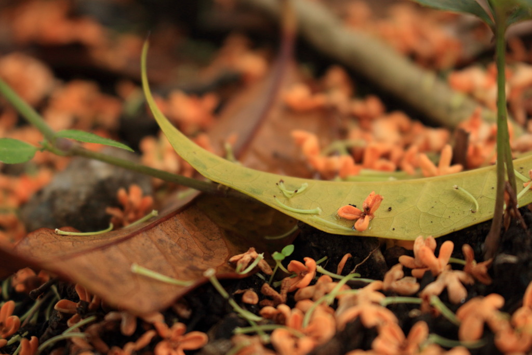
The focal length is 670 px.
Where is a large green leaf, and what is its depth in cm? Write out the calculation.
Pixel: (90, 138)
Edges: (57, 132), (134, 150)
Size in pixels = √((134 - 57)² + (150 - 132)²) = 79 px
Actual size ≈ 1.4 cm
Depth = focal length × actual size / size in pixels = 670 × 1.4 / 79 = 11.9 cm
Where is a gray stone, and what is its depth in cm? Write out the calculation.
Pixel: (81, 195)
Edges: (23, 221), (146, 175)
Size in pixels = √((146 - 23)² + (221 - 175)²) = 131 px
Actual size ≈ 3.0 cm
Depth = focal length × actual size / size in pixels = 670 × 3.0 / 131 = 15.3 cm
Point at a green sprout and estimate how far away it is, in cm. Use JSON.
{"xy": [280, 259], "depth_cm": 11.9}
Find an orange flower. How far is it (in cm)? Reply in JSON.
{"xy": [363, 307], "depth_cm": 10.3}
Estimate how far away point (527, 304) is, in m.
0.103
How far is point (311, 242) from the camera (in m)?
0.122
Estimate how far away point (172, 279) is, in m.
0.110
